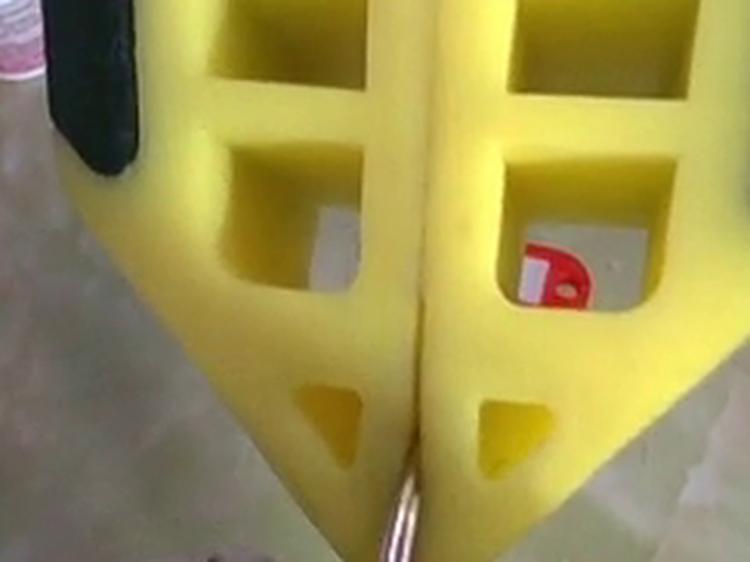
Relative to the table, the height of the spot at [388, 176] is 19.3 centimetres.
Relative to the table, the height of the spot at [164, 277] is 18.6 centimetres.
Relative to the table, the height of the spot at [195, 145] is 19.3 centimetres.
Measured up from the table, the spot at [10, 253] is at 0.0 centimetres.
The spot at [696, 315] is 18.6 centimetres above the table.
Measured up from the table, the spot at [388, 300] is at 18.6 centimetres.
